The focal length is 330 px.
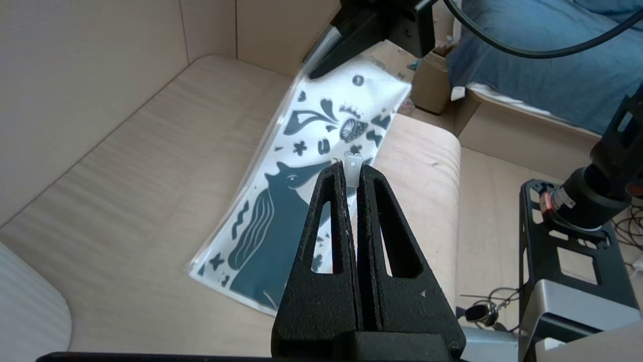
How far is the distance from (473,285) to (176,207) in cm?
109.2

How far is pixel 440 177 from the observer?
35.7 cm

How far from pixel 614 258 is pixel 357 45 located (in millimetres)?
542

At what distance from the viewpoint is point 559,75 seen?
1146 mm

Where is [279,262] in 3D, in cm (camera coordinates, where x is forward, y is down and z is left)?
(26.1, 6.0, 3.5)

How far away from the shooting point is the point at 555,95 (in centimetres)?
119.1

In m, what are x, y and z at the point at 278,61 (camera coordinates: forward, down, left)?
(0.402, -0.154, 0.056)

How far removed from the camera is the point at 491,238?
1240 mm

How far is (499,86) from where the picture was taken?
48.10 inches

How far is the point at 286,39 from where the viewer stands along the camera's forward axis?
0.380 metres

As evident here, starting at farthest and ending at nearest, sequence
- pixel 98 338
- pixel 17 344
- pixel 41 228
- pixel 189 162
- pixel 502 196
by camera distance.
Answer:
pixel 502 196 > pixel 189 162 > pixel 41 228 > pixel 98 338 > pixel 17 344

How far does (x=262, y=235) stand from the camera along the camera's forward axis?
0.271 metres

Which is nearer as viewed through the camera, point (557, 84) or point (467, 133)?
point (557, 84)

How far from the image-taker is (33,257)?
0.749 ft

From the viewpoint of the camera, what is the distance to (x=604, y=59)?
111.9cm

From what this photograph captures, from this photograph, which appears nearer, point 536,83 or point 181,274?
point 181,274

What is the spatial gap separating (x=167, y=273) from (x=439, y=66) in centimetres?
149.8

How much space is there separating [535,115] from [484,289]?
69.1 cm

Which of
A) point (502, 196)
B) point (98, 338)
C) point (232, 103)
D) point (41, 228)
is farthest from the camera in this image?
point (502, 196)

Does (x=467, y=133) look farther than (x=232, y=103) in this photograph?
Yes

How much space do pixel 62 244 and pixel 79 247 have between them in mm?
12

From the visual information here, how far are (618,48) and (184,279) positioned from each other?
158.1cm

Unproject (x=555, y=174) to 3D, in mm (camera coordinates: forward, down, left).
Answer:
(1472, -55, -1050)
